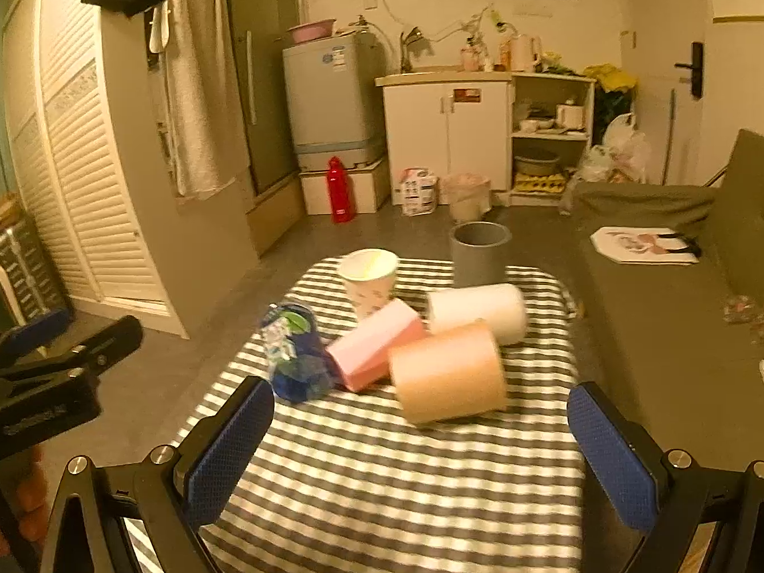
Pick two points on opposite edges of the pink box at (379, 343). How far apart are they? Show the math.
Actual size ≈ 9.7 cm
Edges: (340, 374), (417, 315)
Size in the image = √((417 - 340)² + (374 - 315)²) = 97 px
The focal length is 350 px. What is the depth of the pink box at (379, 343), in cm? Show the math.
Depth = focal length × actual size / size in the image = 350 × 9.7 / 97 = 35.0 cm
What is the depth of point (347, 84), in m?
1.669
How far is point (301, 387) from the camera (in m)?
0.323
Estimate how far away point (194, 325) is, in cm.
121.0
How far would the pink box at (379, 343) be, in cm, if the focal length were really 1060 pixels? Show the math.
Depth = focal length × actual size / size in the image = 1060 × 9.7 / 97 = 106.0 cm
